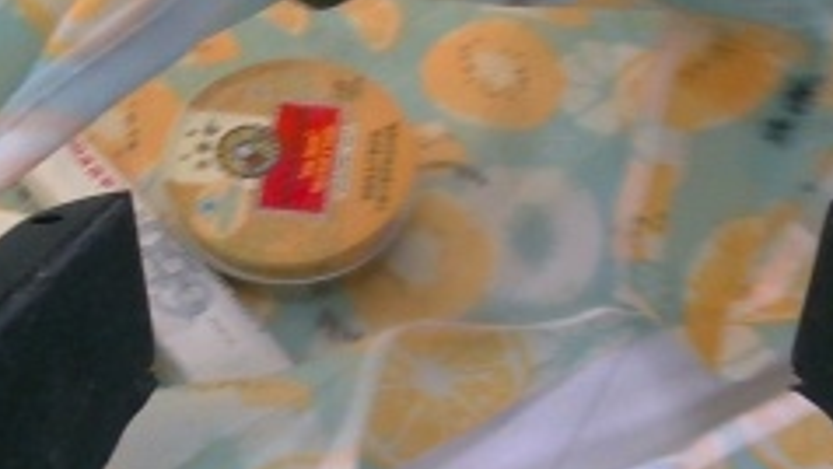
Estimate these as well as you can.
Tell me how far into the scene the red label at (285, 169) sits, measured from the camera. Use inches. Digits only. 8.3
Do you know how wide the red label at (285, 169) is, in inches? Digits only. 0.6
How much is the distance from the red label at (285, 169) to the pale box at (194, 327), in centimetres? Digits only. 5.0
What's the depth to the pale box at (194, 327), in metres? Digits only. 0.208
